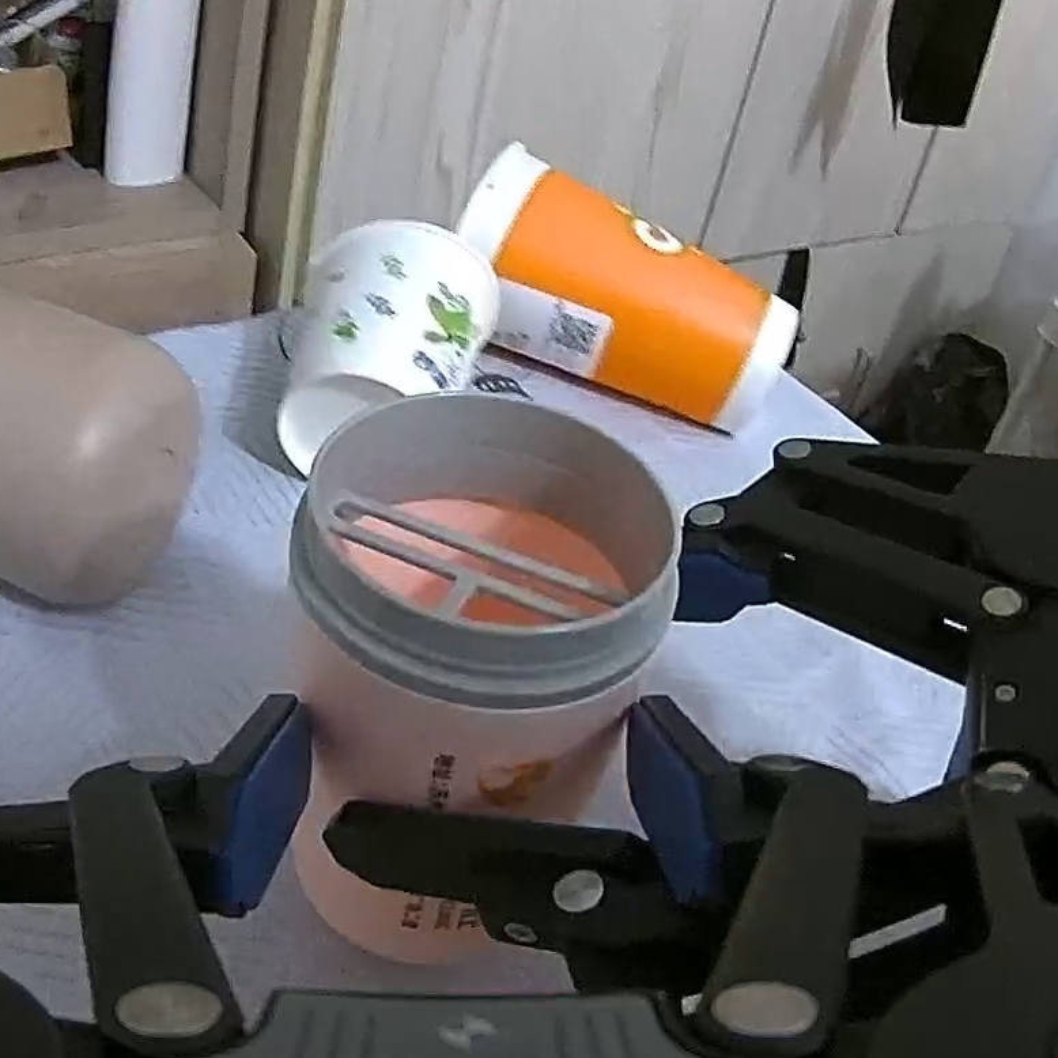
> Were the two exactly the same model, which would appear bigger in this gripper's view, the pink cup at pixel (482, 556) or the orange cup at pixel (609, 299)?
the pink cup
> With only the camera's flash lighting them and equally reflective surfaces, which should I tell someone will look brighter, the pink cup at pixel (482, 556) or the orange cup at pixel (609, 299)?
the pink cup
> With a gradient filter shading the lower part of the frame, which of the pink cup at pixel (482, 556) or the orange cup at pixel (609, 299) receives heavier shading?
the pink cup
